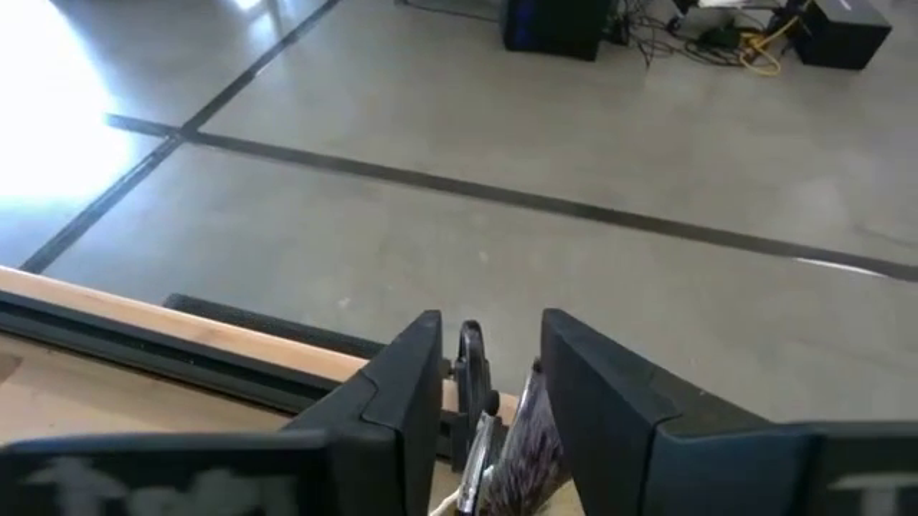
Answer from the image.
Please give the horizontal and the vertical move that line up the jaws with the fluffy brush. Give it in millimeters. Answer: 8 millimetres right, then 34 millimetres down
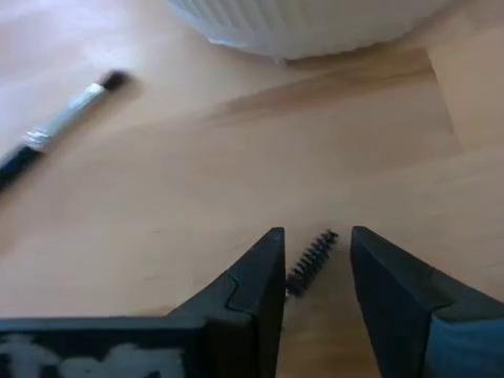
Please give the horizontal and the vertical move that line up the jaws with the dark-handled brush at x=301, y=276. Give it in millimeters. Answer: 7 millimetres left, then 9 millimetres down
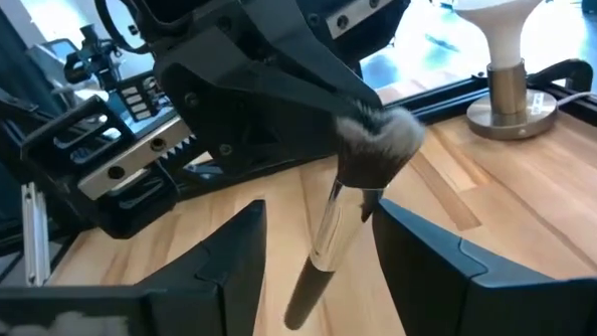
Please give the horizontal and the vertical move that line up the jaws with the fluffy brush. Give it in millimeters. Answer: 12 millimetres right, then 32 millimetres up
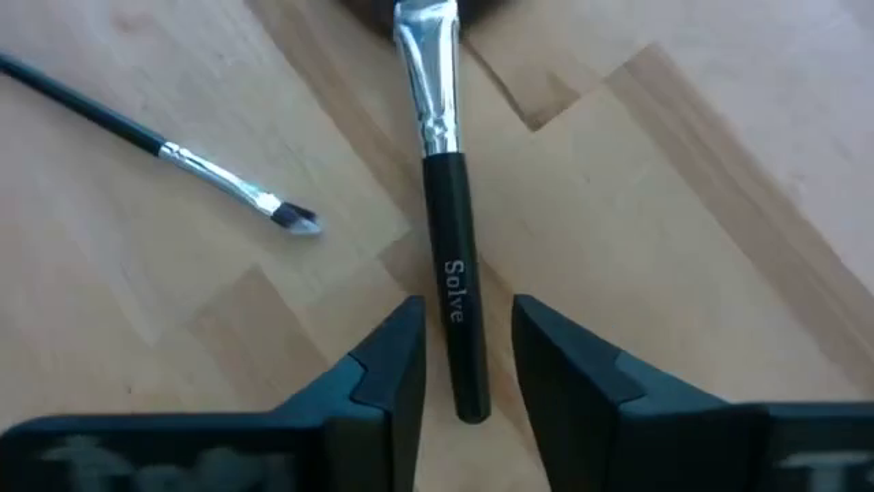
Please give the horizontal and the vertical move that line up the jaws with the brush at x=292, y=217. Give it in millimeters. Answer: 50 millimetres left, then 18 millimetres up
